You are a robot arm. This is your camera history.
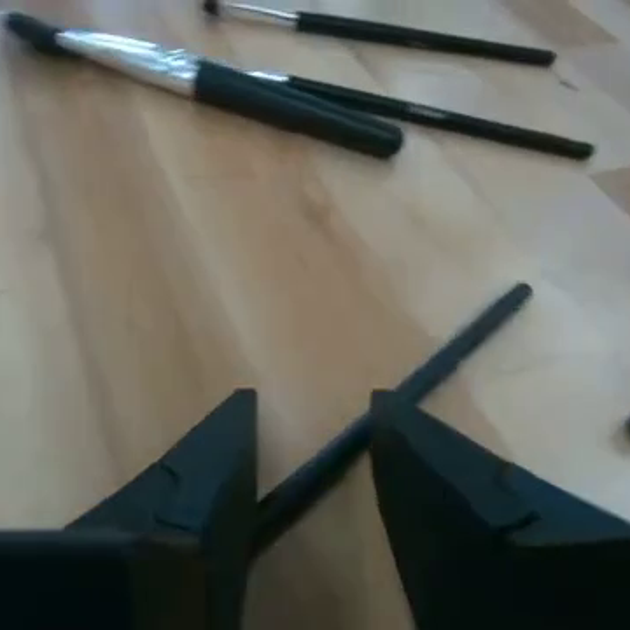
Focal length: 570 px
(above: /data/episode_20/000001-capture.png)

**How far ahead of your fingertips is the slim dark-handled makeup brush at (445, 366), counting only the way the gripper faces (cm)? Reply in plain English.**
The fingertips would come level with the slim dark-handled makeup brush at (445, 366) after a forward move of 0.8 centimetres.

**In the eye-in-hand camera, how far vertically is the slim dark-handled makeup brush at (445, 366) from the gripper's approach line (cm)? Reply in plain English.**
To line the gripper up with the slim dark-handled makeup brush at (445, 366) in its own frame, it must move 0.8 centimetres up.

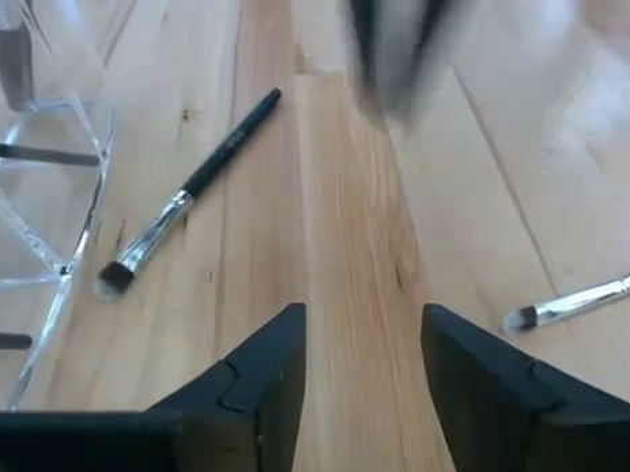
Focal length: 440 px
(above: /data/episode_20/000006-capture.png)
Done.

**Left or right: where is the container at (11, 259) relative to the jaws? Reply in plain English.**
In this image, the container at (11, 259) sits on the gripper's left.

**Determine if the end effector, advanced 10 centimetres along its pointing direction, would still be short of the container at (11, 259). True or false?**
False

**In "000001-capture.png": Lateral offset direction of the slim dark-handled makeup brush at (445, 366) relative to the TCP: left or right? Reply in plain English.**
Horizontally, the slim dark-handled makeup brush at (445, 366) is offset from the gripper to the right.

